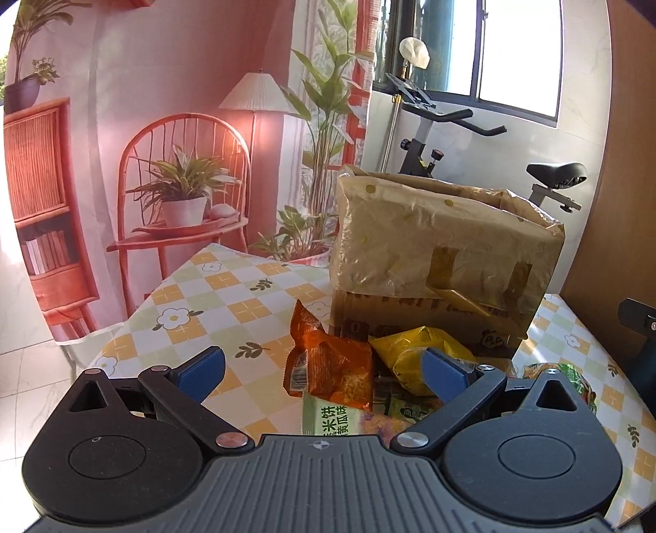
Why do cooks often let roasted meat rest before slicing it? To help it keep its juices
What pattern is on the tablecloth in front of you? The tablecloth has a checked pattern with white flowers and small leaf sprigs.
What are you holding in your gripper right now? Nothing, the jaws are open
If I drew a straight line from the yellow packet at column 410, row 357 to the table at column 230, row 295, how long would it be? Roughly 12.6 inches
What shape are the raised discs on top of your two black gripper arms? Round, like circles
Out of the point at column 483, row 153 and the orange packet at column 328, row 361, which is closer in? The orange packet at column 328, row 361
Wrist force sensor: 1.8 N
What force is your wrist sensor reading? My wrist force sensor reads 1.8 N.
